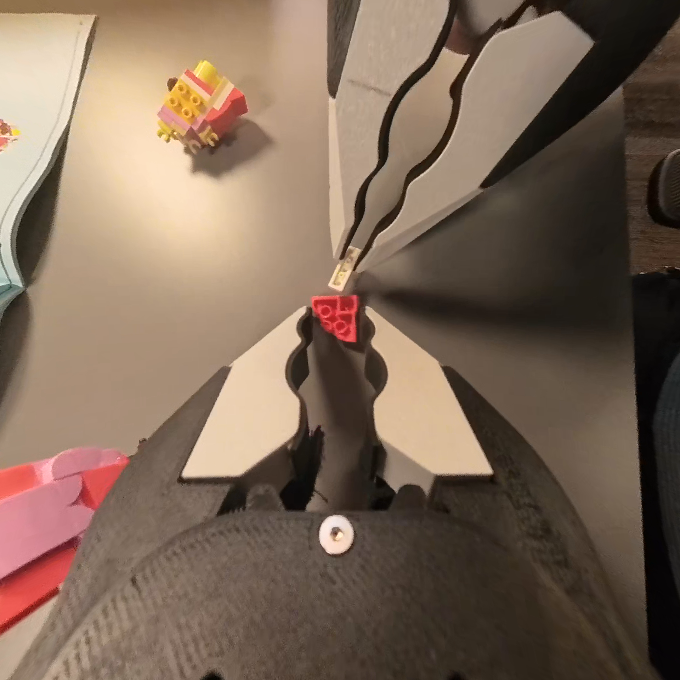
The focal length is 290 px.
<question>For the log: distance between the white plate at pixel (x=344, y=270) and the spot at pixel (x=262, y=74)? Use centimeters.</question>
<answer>~14.6 cm</answer>
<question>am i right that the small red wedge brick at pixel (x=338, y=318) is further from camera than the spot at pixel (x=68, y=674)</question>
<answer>yes</answer>
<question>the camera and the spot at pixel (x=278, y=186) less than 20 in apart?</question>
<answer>yes</answer>
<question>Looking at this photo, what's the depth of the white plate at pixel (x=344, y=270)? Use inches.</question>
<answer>Looks like 5.8 in.</answer>
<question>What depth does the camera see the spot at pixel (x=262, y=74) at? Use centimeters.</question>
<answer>The spot at pixel (x=262, y=74) sits about 18.1 cm away.</answer>
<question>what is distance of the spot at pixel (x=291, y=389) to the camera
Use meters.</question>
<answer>The spot at pixel (x=291, y=389) sits about 0.087 m away.</answer>
